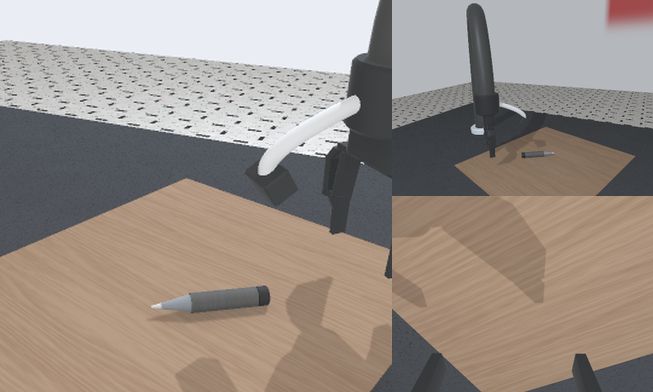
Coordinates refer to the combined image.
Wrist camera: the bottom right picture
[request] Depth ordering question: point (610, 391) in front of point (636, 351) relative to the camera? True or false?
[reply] false
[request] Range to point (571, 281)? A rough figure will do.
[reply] 0.13 m
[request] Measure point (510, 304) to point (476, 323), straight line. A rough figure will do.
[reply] 0.03 m
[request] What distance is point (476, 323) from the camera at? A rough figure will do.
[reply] 0.15 m
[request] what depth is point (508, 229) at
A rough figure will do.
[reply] 0.11 m
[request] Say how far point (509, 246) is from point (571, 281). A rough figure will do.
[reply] 0.05 m
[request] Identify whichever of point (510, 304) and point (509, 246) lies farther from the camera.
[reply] point (510, 304)
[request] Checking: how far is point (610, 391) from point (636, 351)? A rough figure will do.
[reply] 0.06 m
